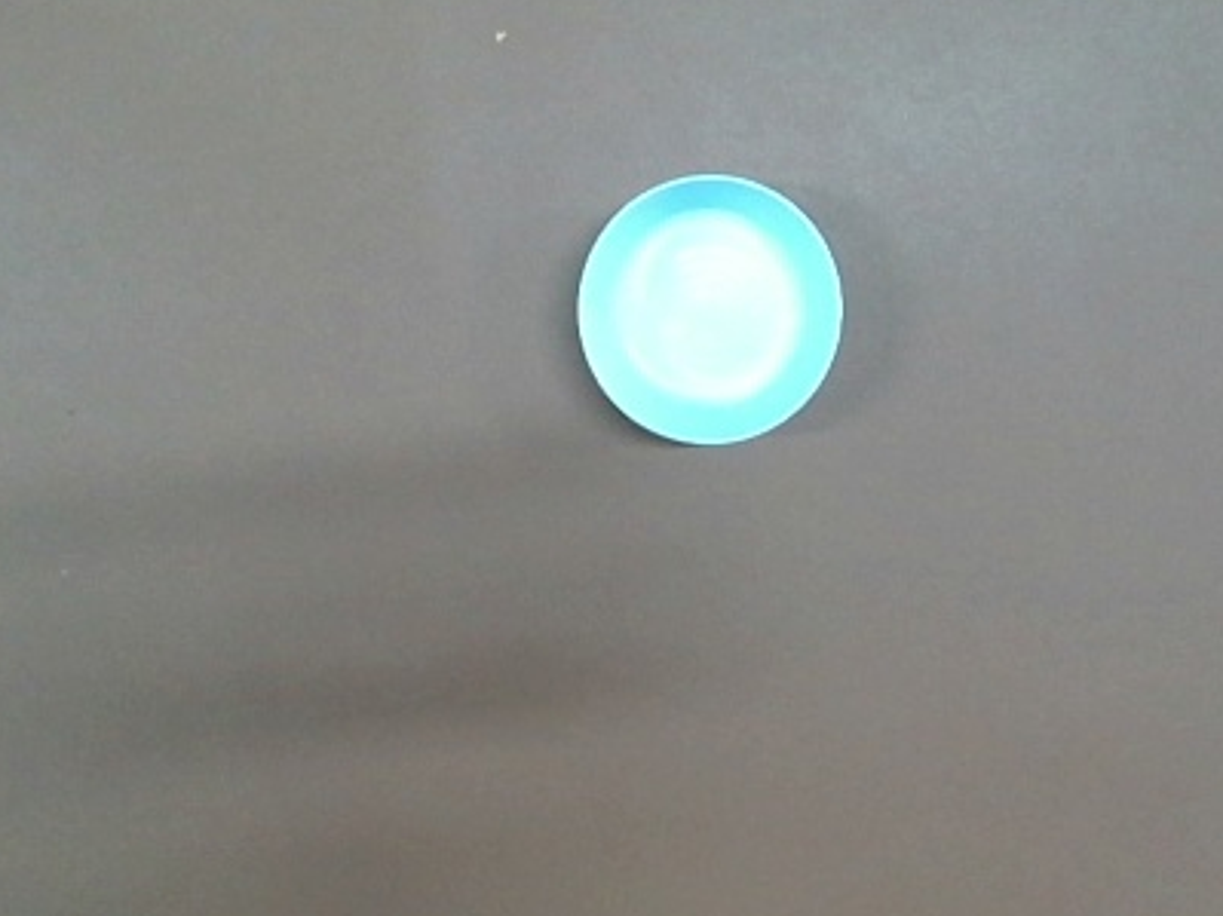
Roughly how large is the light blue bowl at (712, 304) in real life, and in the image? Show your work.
True span ~ 12.3 cm
Edges: (709, 176), (709, 442)
Span in pixels = 442 - 176 = 266 px
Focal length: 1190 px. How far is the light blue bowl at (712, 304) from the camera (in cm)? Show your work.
Distance from the camera = focal length * true span / span in pixels = 1190 * 12.3 / 266 = 55.0 cm
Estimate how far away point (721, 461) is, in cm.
60.0
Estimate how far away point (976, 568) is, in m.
0.615
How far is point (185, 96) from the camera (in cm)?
54.9
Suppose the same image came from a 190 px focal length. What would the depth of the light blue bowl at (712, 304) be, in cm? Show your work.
Distance from the camera = focal length * true span / span in pixels = 190 * 12.3 / 266 = 8.8 cm
